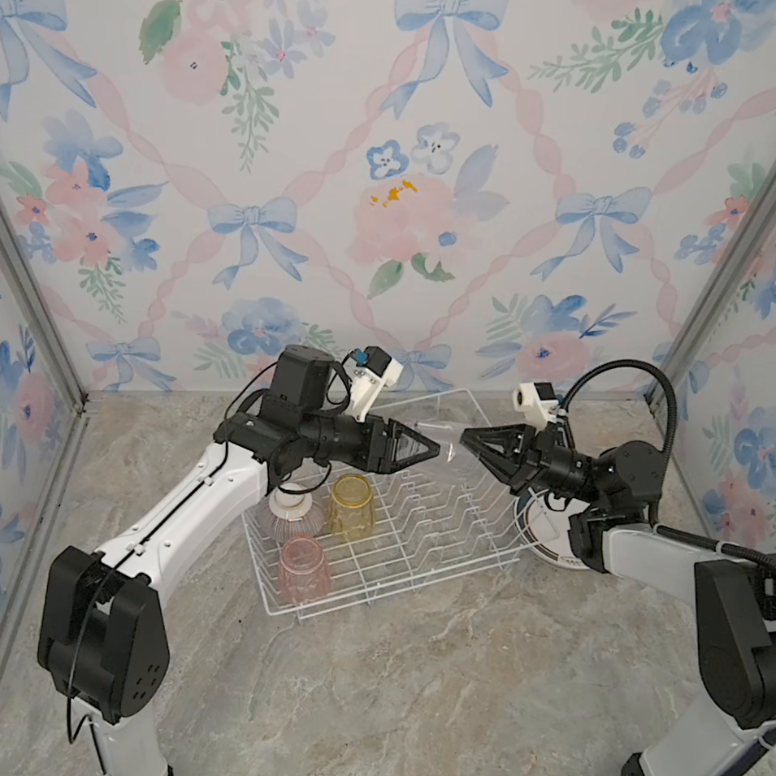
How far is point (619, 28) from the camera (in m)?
0.784
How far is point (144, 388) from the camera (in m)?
1.251
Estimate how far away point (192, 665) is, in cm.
88.8
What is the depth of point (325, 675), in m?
0.879
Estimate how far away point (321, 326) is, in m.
1.150
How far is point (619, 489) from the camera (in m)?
0.688
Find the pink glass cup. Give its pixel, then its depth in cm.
(304, 575), 87.1 cm
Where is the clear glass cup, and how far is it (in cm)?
(506, 622), 92.5 cm
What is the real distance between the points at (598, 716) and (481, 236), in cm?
75.3
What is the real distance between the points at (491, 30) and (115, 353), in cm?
82.4
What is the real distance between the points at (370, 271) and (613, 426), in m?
0.563
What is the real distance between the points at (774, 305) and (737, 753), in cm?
72.1
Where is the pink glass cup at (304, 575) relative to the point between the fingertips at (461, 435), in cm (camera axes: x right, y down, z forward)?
-20.5, 19.8, 9.7
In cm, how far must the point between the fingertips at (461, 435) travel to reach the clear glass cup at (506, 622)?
33.3
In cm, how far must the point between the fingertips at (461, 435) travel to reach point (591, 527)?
19.0
